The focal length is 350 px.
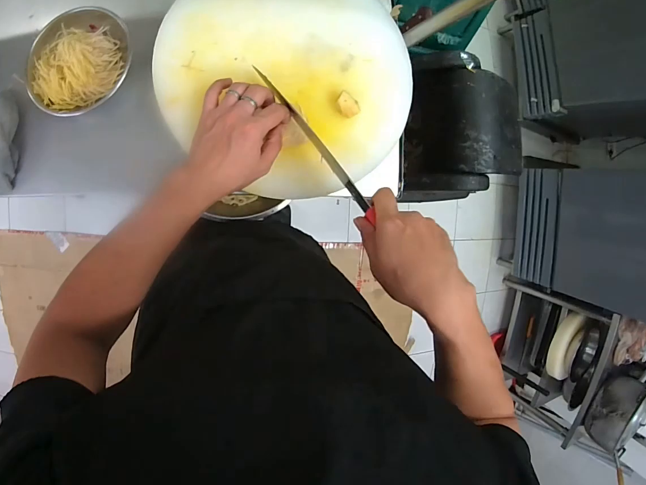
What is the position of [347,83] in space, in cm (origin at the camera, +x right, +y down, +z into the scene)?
(4.0, -21.4, 44.4)

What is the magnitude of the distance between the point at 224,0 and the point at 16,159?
1.361 ft

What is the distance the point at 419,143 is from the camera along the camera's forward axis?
0.883m

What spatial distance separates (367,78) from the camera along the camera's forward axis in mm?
450

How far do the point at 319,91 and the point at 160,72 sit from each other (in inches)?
8.28

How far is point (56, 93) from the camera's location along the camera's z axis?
1.175 feet

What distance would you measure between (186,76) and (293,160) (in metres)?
0.177

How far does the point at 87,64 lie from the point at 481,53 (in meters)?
1.974

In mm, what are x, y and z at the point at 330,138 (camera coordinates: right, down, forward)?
(12, -138, 456)

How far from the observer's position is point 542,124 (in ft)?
4.955

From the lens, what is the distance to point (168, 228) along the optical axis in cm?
33.6

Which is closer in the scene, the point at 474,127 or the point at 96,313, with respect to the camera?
the point at 96,313

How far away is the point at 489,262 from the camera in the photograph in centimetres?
181.3

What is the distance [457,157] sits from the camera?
67.7cm

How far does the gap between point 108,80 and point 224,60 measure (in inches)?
7.31

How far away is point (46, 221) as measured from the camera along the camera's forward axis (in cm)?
106.1

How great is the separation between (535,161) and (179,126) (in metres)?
1.602

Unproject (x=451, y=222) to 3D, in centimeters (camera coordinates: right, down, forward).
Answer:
(66.1, -9.4, 171.0)

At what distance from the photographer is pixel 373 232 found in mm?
363
